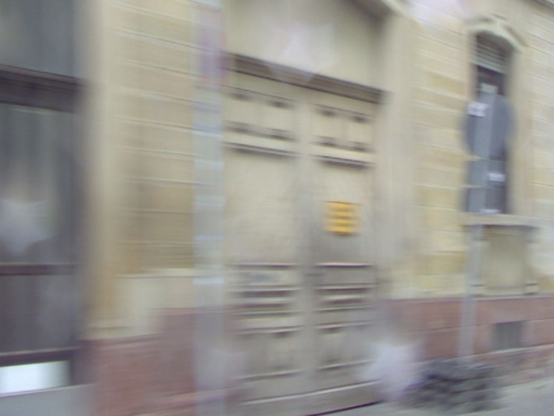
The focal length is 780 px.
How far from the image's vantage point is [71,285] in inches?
205

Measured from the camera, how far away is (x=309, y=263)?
6.95 metres

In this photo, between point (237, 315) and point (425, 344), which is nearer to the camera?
point (237, 315)

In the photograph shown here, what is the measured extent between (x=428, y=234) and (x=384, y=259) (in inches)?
21.4

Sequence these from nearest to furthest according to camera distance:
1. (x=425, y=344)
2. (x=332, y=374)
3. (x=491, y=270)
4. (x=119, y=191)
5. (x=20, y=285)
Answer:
1. (x=20, y=285)
2. (x=119, y=191)
3. (x=332, y=374)
4. (x=425, y=344)
5. (x=491, y=270)

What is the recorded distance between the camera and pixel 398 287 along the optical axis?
769cm

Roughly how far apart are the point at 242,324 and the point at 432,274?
2.44 m

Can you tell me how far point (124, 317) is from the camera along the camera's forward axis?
5204 millimetres

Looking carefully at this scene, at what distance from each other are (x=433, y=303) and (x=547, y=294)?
2.38 m

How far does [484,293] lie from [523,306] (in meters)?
0.84

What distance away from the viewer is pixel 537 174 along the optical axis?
972 centimetres

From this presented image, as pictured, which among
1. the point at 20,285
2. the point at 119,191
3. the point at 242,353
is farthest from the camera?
the point at 242,353

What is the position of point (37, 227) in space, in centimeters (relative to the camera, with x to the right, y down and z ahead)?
(-188, 14, 597)

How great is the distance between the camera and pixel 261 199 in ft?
21.8

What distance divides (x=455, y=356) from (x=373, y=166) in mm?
2007

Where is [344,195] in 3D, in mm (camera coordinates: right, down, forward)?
(622, -112, 7432)

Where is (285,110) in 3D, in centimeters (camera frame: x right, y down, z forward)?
(6, -82, 693)

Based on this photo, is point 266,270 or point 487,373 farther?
point 487,373

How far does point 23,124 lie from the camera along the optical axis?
4983 millimetres

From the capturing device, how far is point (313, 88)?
7197 millimetres

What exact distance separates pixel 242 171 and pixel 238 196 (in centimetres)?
20

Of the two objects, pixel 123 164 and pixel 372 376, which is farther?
pixel 372 376

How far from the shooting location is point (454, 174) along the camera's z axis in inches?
329
